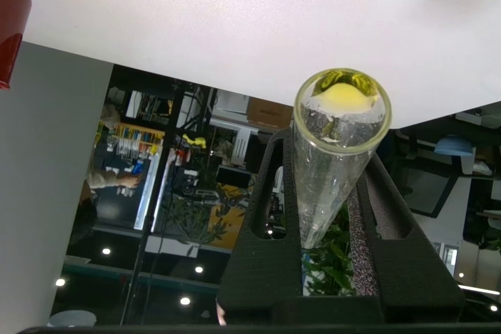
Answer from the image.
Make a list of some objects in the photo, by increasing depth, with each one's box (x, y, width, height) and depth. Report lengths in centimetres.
blue lampshade: [434, 135, 39, 21]; 185.2 cm
cardboard box: [247, 97, 46, 31]; 248.6 cm
black monitor: [216, 165, 35, 24]; 280.8 cm
green potted plant: [162, 196, 67, 48]; 372.0 cm

